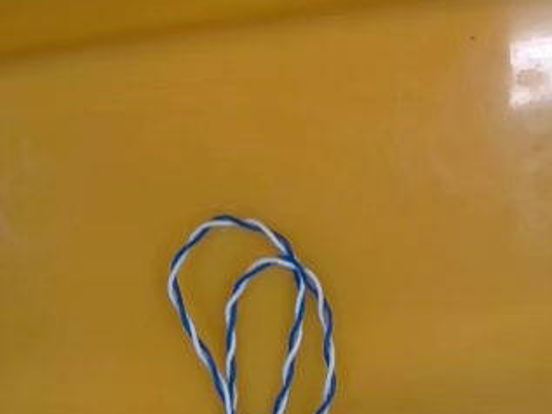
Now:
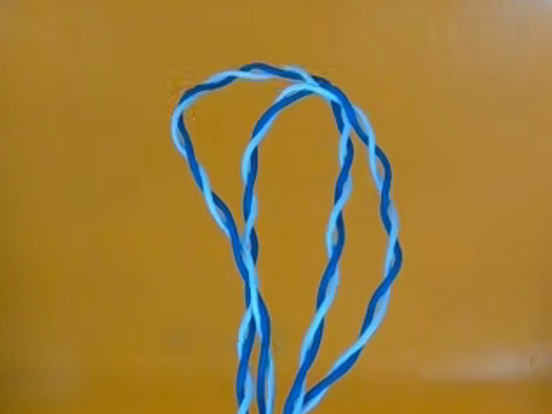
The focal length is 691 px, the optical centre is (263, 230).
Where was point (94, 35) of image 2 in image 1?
out of view
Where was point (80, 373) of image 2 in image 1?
out of view
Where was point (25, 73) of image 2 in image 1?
out of view
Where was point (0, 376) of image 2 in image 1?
out of view
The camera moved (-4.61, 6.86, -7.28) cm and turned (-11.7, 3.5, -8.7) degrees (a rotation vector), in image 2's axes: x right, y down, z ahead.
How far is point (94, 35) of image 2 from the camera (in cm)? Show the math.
Match in image 1: out of view, so can't triangulate
Depth ~ 23.6 cm
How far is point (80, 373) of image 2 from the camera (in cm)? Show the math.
Match in image 1: out of view, so can't triangulate
Depth ~ 27.8 cm
